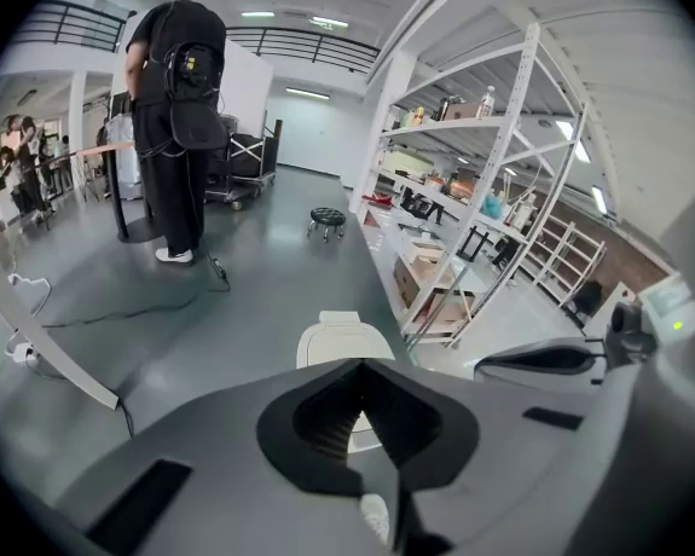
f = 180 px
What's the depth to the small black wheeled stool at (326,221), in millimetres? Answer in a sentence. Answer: The small black wheeled stool at (326,221) sits 1518 mm from the camera.
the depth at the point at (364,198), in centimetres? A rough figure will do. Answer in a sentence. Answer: The point at (364,198) appears at a camera distance of 210 cm.
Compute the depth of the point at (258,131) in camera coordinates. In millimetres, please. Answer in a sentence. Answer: The range from the camera to the point at (258,131) is 2289 mm.
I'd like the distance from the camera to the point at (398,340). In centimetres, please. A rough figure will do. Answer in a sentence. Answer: The depth of the point at (398,340) is 95 cm.
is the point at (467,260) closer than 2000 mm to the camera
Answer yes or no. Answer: no
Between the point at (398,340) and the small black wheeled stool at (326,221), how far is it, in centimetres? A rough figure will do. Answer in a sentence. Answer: The distance from the small black wheeled stool at (326,221) to the point at (398,340) is 110 cm.
